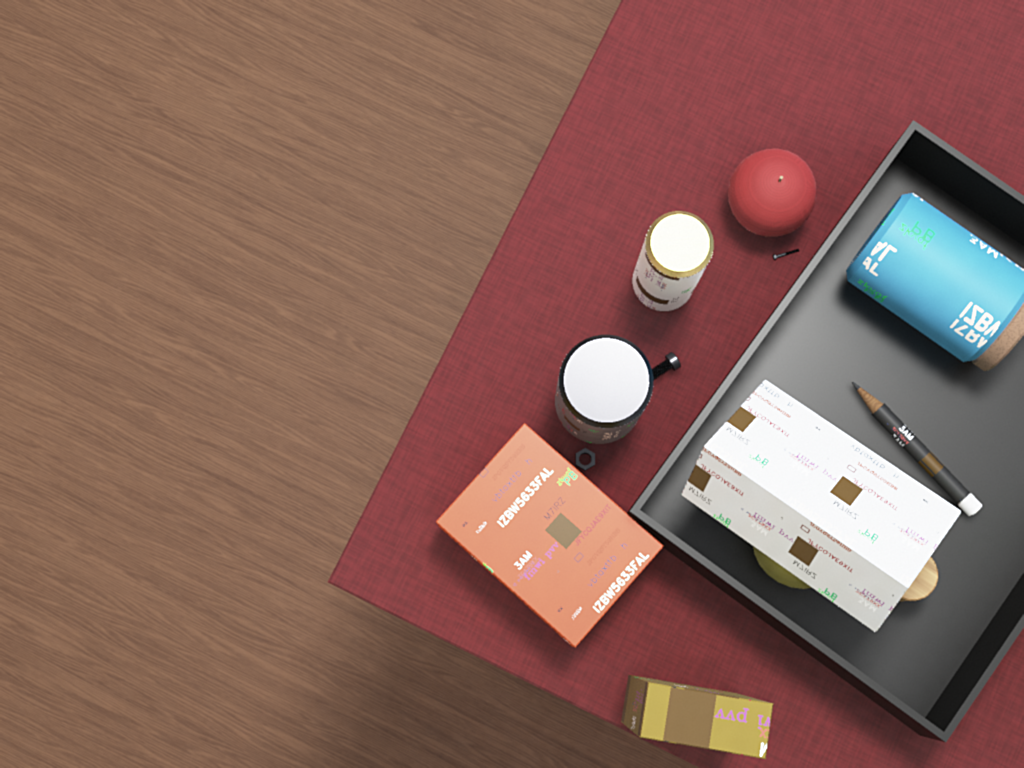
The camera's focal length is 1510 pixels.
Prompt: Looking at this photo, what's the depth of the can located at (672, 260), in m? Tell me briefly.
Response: Roughly 1.17 meters.

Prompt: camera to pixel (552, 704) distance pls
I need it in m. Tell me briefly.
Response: Pixel (552, 704) sits about 1.95 meters away.

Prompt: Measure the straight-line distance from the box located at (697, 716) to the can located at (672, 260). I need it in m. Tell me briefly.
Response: About 0.34 meters, straight-line.

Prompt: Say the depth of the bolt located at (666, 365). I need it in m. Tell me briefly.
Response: Somewhere near 1.28 meters.

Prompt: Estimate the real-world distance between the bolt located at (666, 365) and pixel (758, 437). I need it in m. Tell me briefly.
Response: ~0.16 meters

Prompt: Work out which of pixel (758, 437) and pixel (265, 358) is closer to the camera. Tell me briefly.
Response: The closer one is pixel (758, 437).

